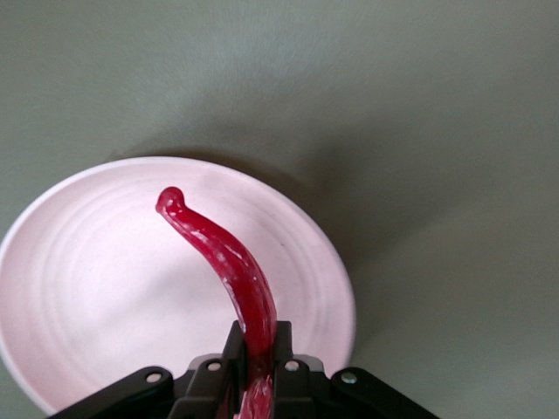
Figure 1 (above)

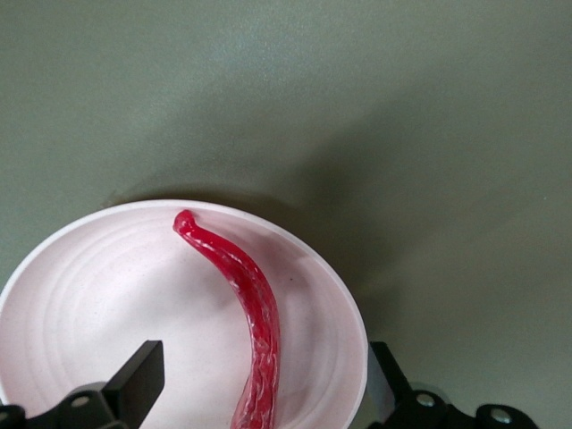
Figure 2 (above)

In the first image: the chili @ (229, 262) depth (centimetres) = 13.0
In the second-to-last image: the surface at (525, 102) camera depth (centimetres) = 18.0
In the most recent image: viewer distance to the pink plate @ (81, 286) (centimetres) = 18.7
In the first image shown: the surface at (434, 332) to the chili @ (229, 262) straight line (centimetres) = 16.6
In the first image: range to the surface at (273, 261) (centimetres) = 19.5
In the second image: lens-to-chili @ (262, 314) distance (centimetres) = 18.2
